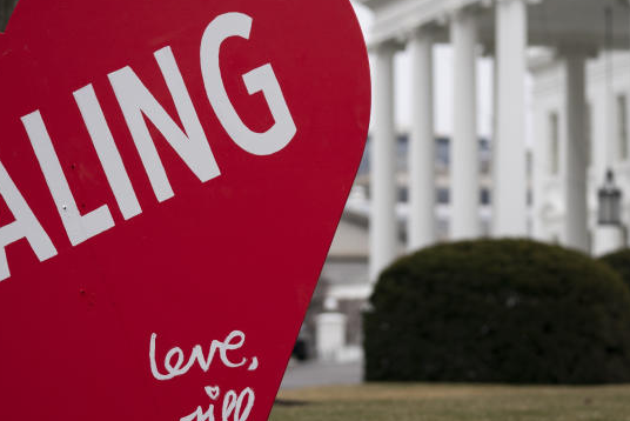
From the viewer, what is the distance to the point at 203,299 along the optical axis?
6399mm

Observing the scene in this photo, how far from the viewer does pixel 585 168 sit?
50443mm

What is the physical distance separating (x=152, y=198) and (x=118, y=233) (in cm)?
20

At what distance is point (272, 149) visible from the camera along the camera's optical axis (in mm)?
6406

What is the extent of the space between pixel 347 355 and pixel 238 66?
4380cm

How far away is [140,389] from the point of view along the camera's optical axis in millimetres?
6336

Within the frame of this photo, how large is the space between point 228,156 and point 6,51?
3.29 feet

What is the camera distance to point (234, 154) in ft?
21.0

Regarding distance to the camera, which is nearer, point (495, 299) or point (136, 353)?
point (136, 353)

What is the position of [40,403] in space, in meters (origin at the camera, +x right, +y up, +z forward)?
(-1.09, -0.77, 6.33)

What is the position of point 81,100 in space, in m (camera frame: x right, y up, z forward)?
(-0.94, 0.44, 6.43)

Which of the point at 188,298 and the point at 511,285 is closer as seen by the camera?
the point at 188,298

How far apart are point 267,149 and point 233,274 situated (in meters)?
0.52

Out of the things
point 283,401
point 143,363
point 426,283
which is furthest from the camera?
point 426,283

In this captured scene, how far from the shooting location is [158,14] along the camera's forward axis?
6446 mm

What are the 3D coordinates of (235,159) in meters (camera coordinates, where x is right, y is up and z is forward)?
(-0.32, 0.21, 6.41)

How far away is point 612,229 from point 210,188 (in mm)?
50683

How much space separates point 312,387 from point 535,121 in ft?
145

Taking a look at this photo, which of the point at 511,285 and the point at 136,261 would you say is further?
the point at 511,285

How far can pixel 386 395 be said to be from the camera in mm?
19082

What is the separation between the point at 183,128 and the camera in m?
6.38

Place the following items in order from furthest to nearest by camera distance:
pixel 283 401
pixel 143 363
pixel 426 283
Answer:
pixel 426 283, pixel 283 401, pixel 143 363

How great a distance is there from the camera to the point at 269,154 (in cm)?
641
